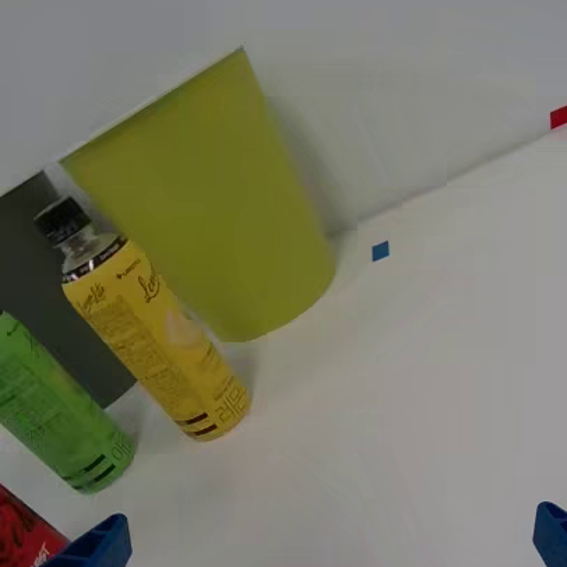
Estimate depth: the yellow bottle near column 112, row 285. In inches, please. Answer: The yellow bottle near column 112, row 285 sits about 14.7 in away.
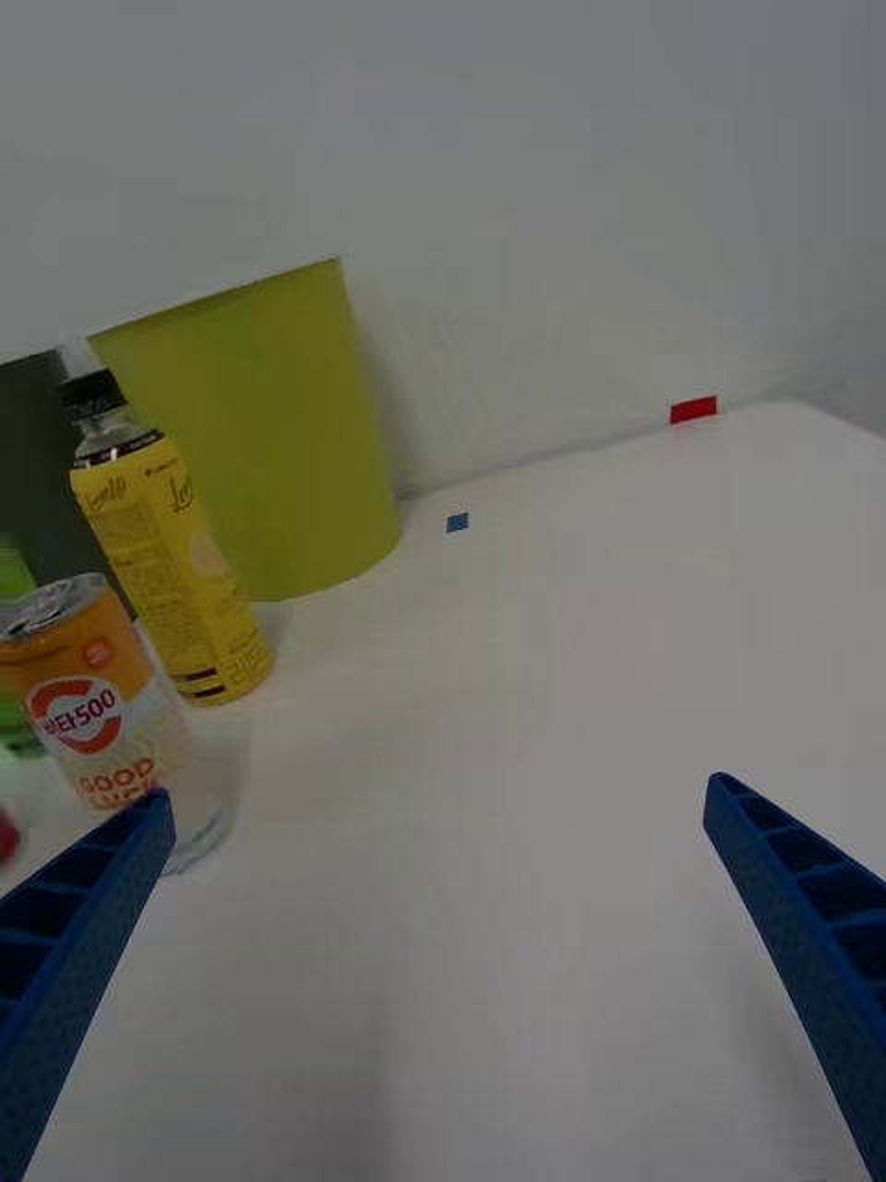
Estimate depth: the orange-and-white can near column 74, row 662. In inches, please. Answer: The orange-and-white can near column 74, row 662 sits about 11.1 in away.
